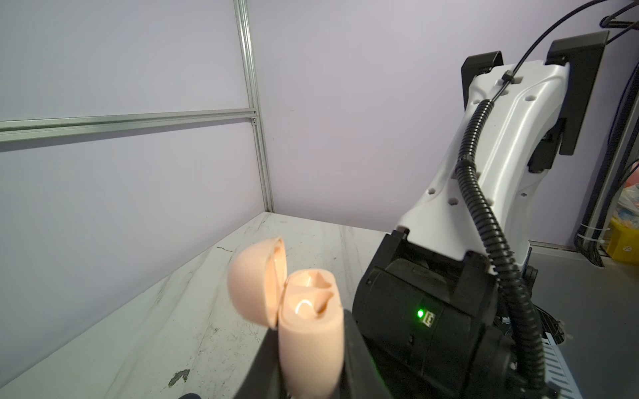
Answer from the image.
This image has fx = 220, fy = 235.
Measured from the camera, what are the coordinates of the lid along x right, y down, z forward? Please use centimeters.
(-1.8, 2.1, 7.2)
